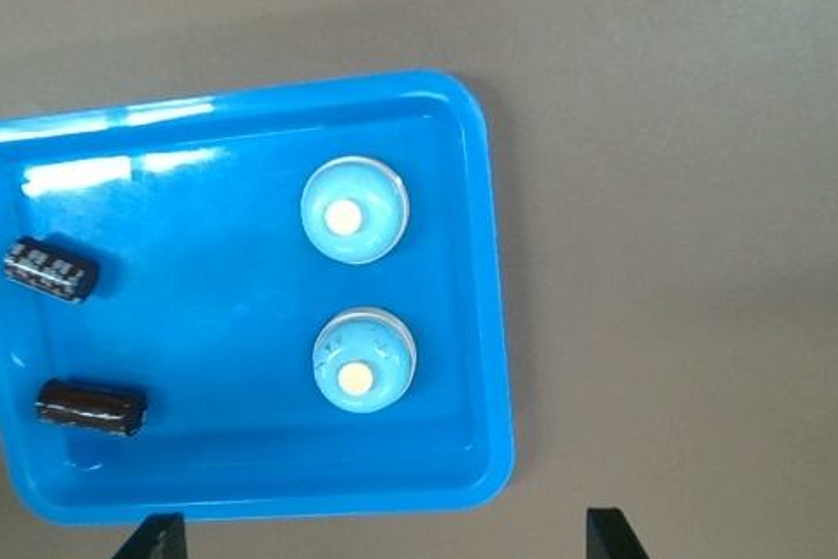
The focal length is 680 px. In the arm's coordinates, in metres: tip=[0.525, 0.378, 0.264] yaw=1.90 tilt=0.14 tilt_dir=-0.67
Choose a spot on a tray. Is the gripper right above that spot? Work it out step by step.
Tray: pixel (489, 290)
Where the gripper would land: (460, 290)
Error right in the picture ≈ 0.019 m
Error up in the picture ≈ 0.006 m
Picture right, in the arm's axes = (cos(yaw), sin(yaw)) = (cos(1.90), sin(1.90)) = (-0.323, 0.946)
Picture up, in the arm's axes = (-sin(yaw), cos(yaw)) = (-0.946, -0.323)
Move = error right × picture right + error up × picture up = 0.019 × (-0.323, 0.946) + 0.006 × (-0.946, -0.323) = (-0.012, 0.016) m
Goal = tip + move = (0.525, 0.378) + (-0.012, 0.016) = (0.513, 0.394) m
Distance to move = √((-0.012)² + 0.016²) = 0.02000 m
Lined up (within 0.02 m)? 0.02000 ≥ 0.02, so no
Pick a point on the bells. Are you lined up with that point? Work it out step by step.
Bells: pixel (348, 213)
Where the gripper would land: (460, 290)
Error right in the picture ≈ -0.057 m
Error up in the picture ≈ 0.051 m
Picture right, in the arm's axes = (cos(yaw), sin(yaw)) = (cos(1.90), sin(1.90)) = (-0.323, 0.946)
Picture up, in the arm's axes = (-sin(yaw), cos(yaw)) = (-0.946, -0.323)
Move = error right × picture right + error up × picture up = -0.057 × (-0.323, 0.946) + 0.051 × (-0.946, -0.323) = (-0.030, -0.070) m
Goal = tip + move = (0.525, 0.378) + (-0.030, -0.070) = (0.495, 0.308) m
Distance to move = √((-0.030)² + (-0.070)²) = 0.076 m
Lined up (within 0.02 m)? 0.076 ≥ 0.02, so no
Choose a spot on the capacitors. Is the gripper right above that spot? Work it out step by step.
Capacitors: pixel (93, 408)
Where the gripper would land: (460, 290)
Error right in the picture ≈ -0.228 m
Error up in the picture ≈ -0.071 m
Picture right, in the arm's axes = (cos(yaw), sin(yaw)) = (cos(1.90), sin(1.90)) = (-0.323, 0.946)
Picture up, in the arm's axes = (-sin(yaw), cos(yaw)) = (-0.946, -0.323)
Move = error right × picture right + error up × picture up = -0.228 × (-0.323, 0.946) + (-0.071) × (-0.946, -0.323) = (0.141, -0.193) m
Goal = tip + move = (0.525, 0.378) + (0.141, -0.193) = (0.666, 0.185) m
Distance to move = √(0.141² + (-0.193)²) = 0.239 m
Lined up (within 0.02 m)? 0.239 ≥ 0.02, so no
